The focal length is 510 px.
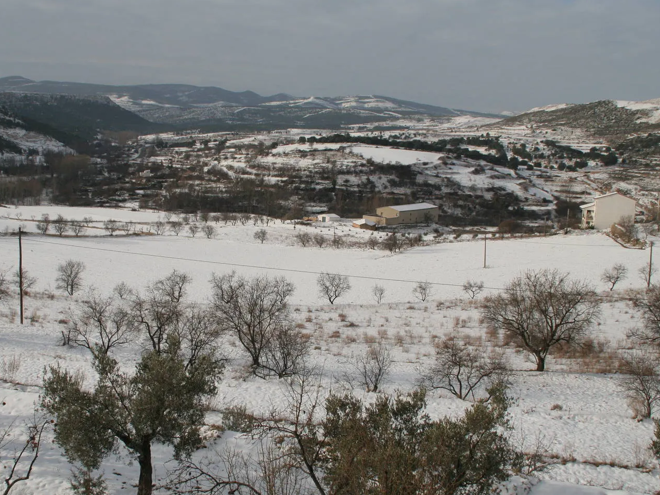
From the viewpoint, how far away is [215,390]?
11182 mm

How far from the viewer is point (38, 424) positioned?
14997 mm

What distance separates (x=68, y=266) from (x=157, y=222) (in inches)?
1457

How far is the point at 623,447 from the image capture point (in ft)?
53.4

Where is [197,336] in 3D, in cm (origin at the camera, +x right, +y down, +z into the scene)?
(-565, 379, 2139)

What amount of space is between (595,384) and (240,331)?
1546cm

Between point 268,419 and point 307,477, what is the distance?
342cm

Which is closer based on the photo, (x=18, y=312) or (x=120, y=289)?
(x=18, y=312)

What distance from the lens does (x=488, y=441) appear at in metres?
9.22

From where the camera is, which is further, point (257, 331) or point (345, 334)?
point (345, 334)

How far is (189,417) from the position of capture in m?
10.4

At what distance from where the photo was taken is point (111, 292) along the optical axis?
125ft

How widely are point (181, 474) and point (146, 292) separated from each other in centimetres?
2895

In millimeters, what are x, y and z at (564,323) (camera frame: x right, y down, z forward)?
(10409, 3395, 23453)

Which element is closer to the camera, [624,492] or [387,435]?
[387,435]

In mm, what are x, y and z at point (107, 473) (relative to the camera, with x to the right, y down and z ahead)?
(-5572, 5665, 12465)

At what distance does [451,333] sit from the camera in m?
29.8

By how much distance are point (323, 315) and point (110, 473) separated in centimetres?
2225

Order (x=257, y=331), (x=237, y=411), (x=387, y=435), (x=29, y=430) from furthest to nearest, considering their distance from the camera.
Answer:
(x=257, y=331) → (x=237, y=411) → (x=29, y=430) → (x=387, y=435)

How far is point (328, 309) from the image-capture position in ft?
119

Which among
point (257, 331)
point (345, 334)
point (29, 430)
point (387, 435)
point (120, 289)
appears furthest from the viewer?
point (120, 289)

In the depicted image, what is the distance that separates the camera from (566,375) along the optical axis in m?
22.9

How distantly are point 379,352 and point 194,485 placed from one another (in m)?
14.2
